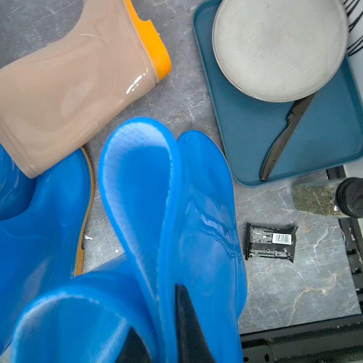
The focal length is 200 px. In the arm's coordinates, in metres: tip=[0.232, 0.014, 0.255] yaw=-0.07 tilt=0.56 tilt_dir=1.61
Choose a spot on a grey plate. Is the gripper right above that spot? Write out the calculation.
Grey plate: at (279, 47)
Where the gripper would land: (165, 296)
Offset right in the picture ≈ 0.171 m
Offset up in the picture ≈ 0.279 m
Picture right, in the arm's axes = (cos(yaw), sin(yaw)) = (cos(-0.07), sin(-0.07)) = (0.998, -0.070)
Picture up, in the arm's axes = (-sin(yaw), cos(yaw)) = (0.070, 0.998)
Move = offset right * picture right + offset up * picture up = 0.171 * (0.998, -0.070) + 0.279 * (0.070, 0.998) = (0.190, 0.266) m
Goal = tip + move = (0.232, 0.014) + (0.190, 0.266) = (0.422, 0.280) m
Length of the move = sqrt(0.190^2 + 0.266^2) = 0.327 m
Lined up (within 0.02 m)? 0.327 >= 0.02, so no
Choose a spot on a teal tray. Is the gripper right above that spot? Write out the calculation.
Teal tray: at (335, 148)
Where the gripper would land: (165, 296)
Offset right in the picture ≈ 0.257 m
Offset up in the picture ≈ 0.122 m
Picture right, in the arm's axes = (cos(yaw), sin(yaw)) = (cos(-0.07), sin(-0.07)) = (0.998, -0.070)
Picture up, in the arm's axes = (-sin(yaw), cos(yaw)) = (0.070, 0.998)
Move = offset right * picture right + offset up * picture up = 0.257 * (0.998, -0.070) + 0.122 * (0.070, 0.998) = (0.265, 0.104) m
Goal = tip + move = (0.232, 0.014) + (0.265, 0.104) = (0.497, 0.118) m
Length of the move = sqrt(0.265^2 + 0.104^2) = 0.285 m
Lined up (within 0.02 m)? 0.285 >= 0.02, so no
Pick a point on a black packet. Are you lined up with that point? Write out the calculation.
Black packet: at (271, 242)
Where the gripper would land: (165, 296)
Offset right in the picture ≈ 0.150 m
Offset up in the picture ≈ -0.017 m, after correcting for the viewing angle (in raw pixels, the point is above the landing spot)
Picture right, in the arm's axes = (cos(yaw), sin(yaw)) = (cos(-0.07), sin(-0.07)) = (0.998, -0.070)
Picture up, in the arm's axes = (-sin(yaw), cos(yaw)) = (0.070, 0.998)
Move = offset right * picture right + offset up * picture up = 0.150 * (0.998, -0.070) + (-0.017) * (0.070, 0.998) = (0.149, -0.027) m
Goal = tip + move = (0.232, 0.014) + (0.149, -0.027) = (0.381, -0.013) m
Length of the move = sqrt(0.149^2 + (-0.027)^2) = 0.151 m
Lined up (within 0.02 m)? 0.151 >= 0.02, so no
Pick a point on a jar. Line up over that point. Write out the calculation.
Jar: at (335, 198)
Where the gripper would land: (165, 296)
Offset right in the picture ≈ 0.191 m
Offset up in the picture ≈ 0.046 m
Picture right, in the arm's axes = (cos(yaw), sin(yaw)) = (cos(-0.07), sin(-0.07)) = (0.998, -0.070)
Picture up, in the arm's axes = (-sin(yaw), cos(yaw)) = (0.070, 0.998)
Move = offset right * picture right + offset up * picture up = 0.191 * (0.998, -0.070) + 0.046 * (0.070, 0.998) = (0.194, 0.033) m
Goal = tip + move = (0.232, 0.014) + (0.194, 0.033) = (0.426, 0.047) m
Length of the move = sqrt(0.194^2 + 0.033^2) = 0.197 m
Lined up before moving (within 0.02 m)? 0.197 >= 0.02, so no
